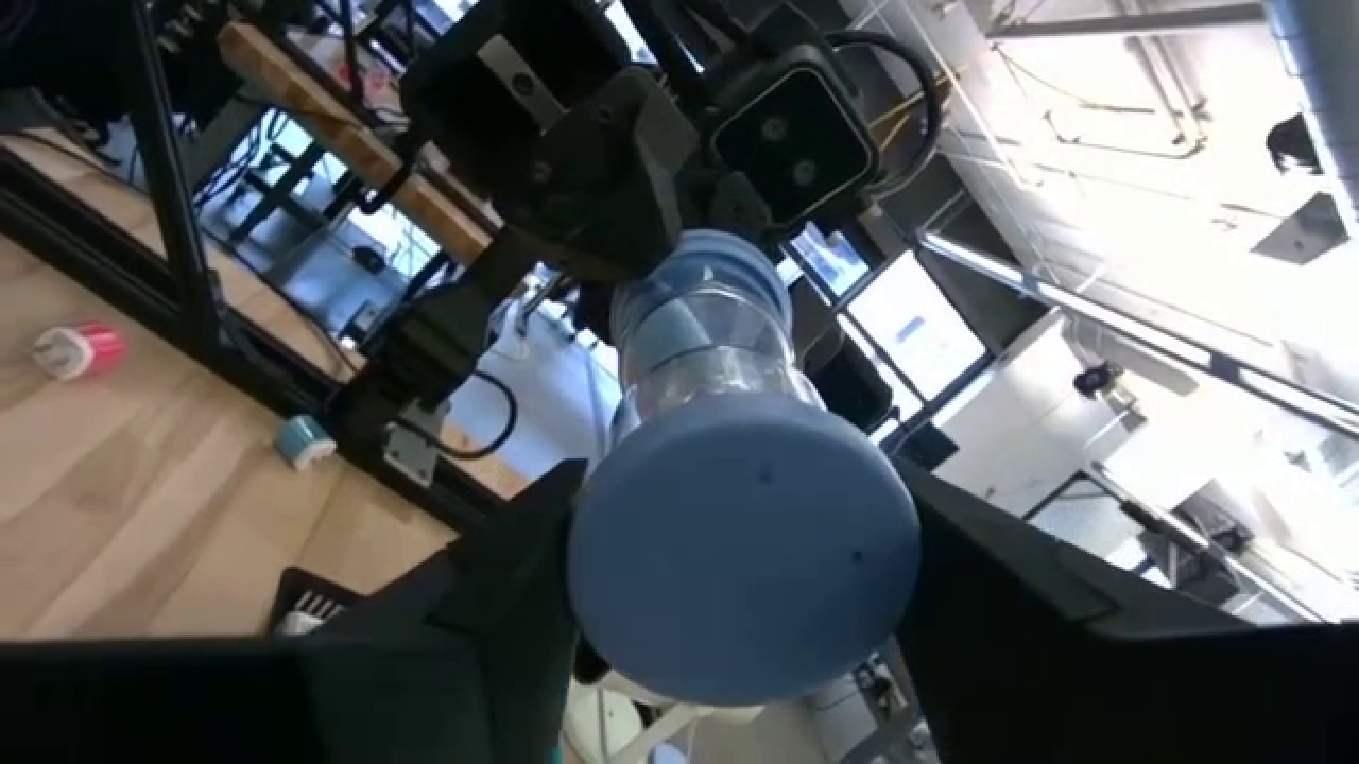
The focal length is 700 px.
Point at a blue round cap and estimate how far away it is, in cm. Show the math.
Position in the image: (744, 550)
Edge pixels: (570, 549), (918, 549)
Apparent span = 918 - 570 = 348 px
Physical span ≈ 4.2 cm
Depth = focal length * physical span / apparent span = 700 * 4.2 / 348 = 8.4 cm
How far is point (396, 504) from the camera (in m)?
0.621
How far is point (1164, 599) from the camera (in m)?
0.061
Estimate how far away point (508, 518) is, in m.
0.083
